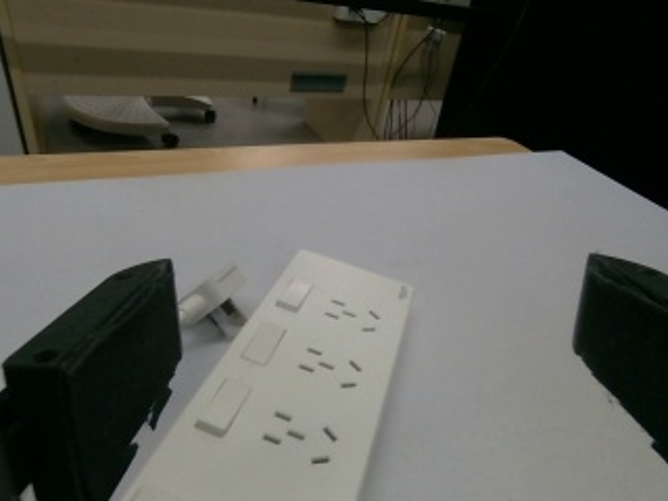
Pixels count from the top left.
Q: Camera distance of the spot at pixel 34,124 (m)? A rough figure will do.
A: 1.28 metres
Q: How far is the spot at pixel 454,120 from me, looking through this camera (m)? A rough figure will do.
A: 1.58 metres
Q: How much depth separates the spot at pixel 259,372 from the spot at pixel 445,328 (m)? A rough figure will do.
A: 0.09 metres
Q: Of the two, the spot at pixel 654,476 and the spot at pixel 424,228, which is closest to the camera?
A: the spot at pixel 654,476
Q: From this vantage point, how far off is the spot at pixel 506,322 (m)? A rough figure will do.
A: 0.33 metres
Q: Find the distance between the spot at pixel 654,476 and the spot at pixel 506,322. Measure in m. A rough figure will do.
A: 0.12 metres
